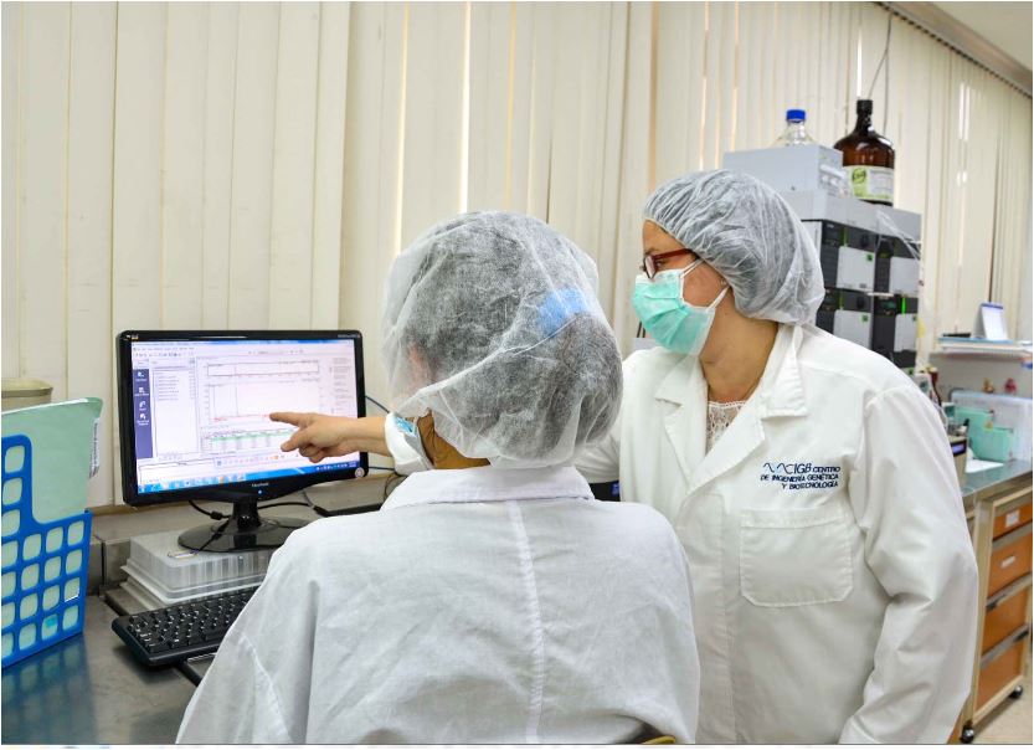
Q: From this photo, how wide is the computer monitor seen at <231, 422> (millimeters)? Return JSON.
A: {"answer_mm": 463}
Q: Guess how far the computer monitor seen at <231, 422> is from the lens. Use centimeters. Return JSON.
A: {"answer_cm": 223.5}
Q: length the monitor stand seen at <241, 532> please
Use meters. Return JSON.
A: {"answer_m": 0.242}
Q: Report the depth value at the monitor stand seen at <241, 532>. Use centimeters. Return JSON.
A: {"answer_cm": 226.1}
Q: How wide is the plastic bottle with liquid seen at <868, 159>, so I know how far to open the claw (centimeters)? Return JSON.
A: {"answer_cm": 14.1}
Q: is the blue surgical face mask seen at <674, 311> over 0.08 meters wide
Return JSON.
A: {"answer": true}
